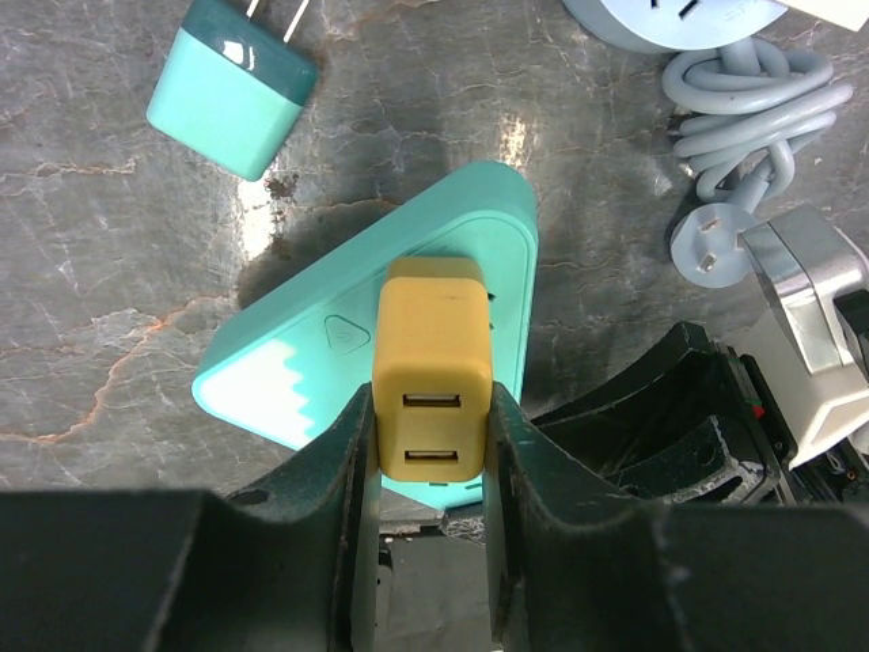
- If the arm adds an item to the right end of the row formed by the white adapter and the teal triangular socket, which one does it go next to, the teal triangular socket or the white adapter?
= the white adapter
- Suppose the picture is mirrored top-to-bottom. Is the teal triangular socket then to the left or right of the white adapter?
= left
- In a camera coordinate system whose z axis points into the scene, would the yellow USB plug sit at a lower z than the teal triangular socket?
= yes
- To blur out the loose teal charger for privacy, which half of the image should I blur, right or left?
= left
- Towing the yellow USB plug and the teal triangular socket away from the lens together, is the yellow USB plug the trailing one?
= yes
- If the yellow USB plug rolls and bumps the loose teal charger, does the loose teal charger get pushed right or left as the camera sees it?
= left
